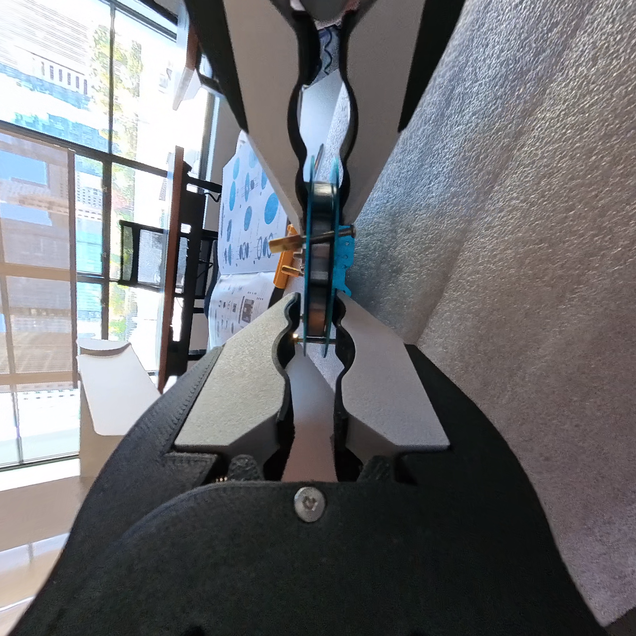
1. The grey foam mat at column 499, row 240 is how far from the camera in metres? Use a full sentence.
From the lens, the grey foam mat at column 499, row 240 is about 0.118 meters away.
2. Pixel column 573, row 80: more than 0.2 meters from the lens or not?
Nope.
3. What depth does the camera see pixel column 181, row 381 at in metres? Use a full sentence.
The distance between the lens and pixel column 181, row 381 is 0.082 meters.
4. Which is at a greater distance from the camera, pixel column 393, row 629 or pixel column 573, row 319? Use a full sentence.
Of pixel column 393, row 629 and pixel column 573, row 319, the one with the larger depth is pixel column 573, row 319.
